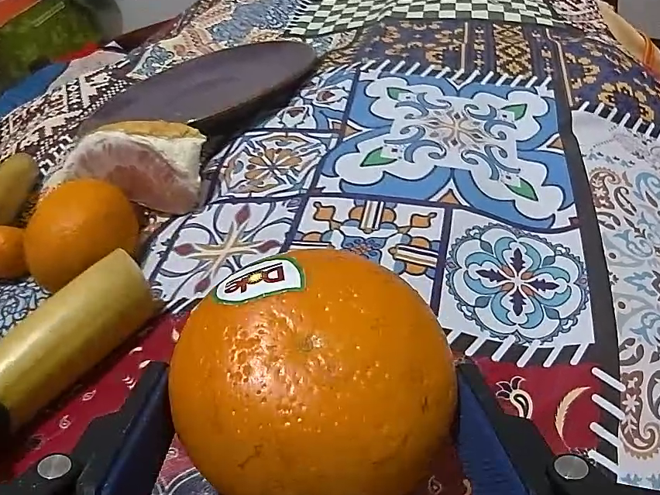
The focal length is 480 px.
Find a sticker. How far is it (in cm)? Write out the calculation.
Pixel: (262, 282)
Endpoints: (215, 289), (301, 271)
Span in pixels = √((301 - 215)² + (289 - 271)²) = 88 px
True span ≈ 2.0 cm
Depth = focal length · true span / span in pixels = 480 · 2.0 / 88 = 10.9 cm
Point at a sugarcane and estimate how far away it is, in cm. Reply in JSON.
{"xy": [60, 337], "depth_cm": 16.9}
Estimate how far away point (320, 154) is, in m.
0.26
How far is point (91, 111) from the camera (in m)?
0.42
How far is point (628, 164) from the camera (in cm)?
21.3
